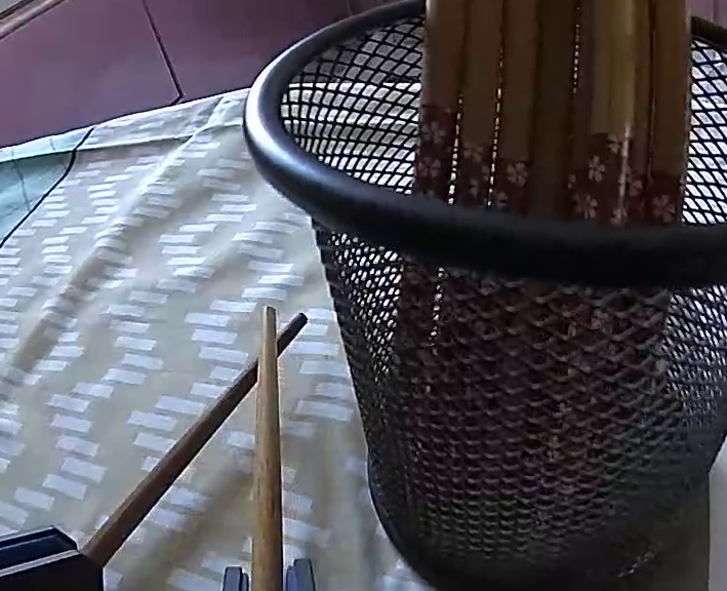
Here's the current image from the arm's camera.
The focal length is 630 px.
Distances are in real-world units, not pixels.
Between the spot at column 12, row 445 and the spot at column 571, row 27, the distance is 0.19 metres.
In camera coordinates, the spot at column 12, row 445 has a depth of 0.17 metres.
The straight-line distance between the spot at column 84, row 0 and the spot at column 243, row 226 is 0.90 metres.
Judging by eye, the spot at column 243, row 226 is 0.24 metres from the camera.
